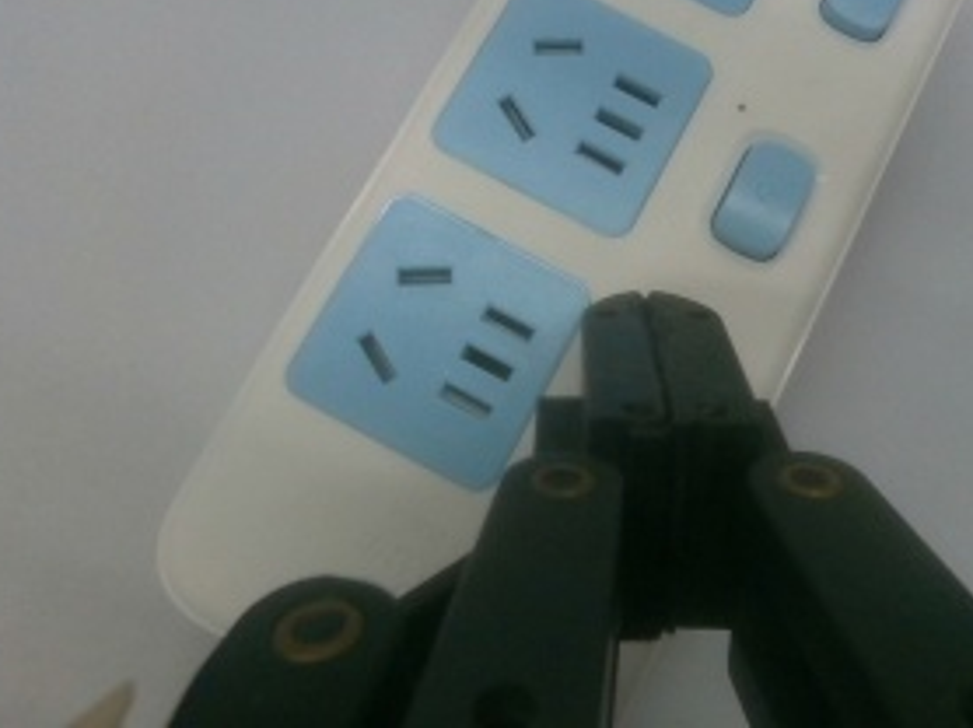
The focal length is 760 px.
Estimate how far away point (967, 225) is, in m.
0.15
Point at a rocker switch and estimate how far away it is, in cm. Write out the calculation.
Location: (757, 201)
Endpoints: (739, 249), (789, 149)
Size in the image = sqrt((789 - 739)^2 + (249 - 149)^2) = 112 px
Actual size: about 1.8 cm
Depth = focal length * actual size / size in the image = 760 * 1.8 / 112 = 12.2 cm
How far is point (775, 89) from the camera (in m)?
0.12
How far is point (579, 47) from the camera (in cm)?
11.9
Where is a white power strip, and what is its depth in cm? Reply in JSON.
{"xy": [414, 344], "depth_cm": 11.0}
